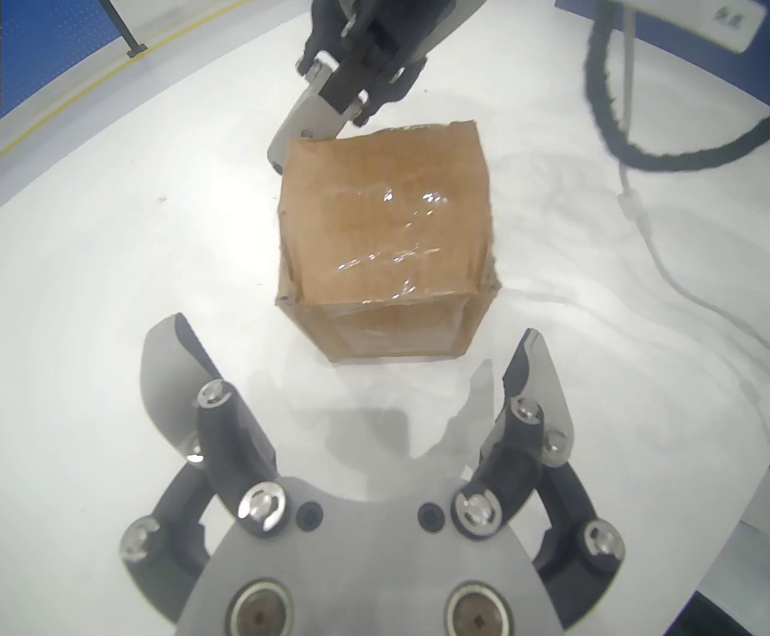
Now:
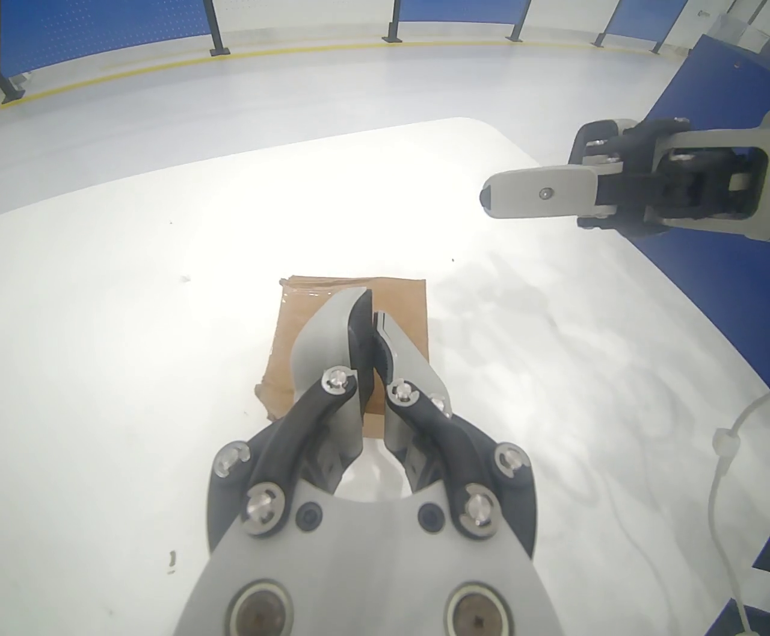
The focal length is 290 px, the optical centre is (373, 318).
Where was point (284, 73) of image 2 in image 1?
[206, 44]
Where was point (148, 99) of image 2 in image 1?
[87, 123]
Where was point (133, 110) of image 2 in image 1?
[77, 140]
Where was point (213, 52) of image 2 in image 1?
[130, 53]
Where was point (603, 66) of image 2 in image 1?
out of view
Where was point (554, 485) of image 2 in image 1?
[600, 250]
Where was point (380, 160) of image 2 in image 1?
hidden
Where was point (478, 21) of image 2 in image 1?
out of view
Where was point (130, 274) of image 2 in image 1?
[109, 216]
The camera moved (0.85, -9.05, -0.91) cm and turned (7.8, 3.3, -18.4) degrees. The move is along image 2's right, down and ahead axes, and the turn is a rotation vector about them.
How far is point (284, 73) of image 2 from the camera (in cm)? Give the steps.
Same point in image 1: (206, 44)
Lens distortion: too large to triangulate
Depth by eye ≈ 203.7 cm
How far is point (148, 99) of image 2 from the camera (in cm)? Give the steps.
Same point in image 1: (87, 123)
Lens distortion: too large to triangulate
Depth by eye ≈ 171.8 cm
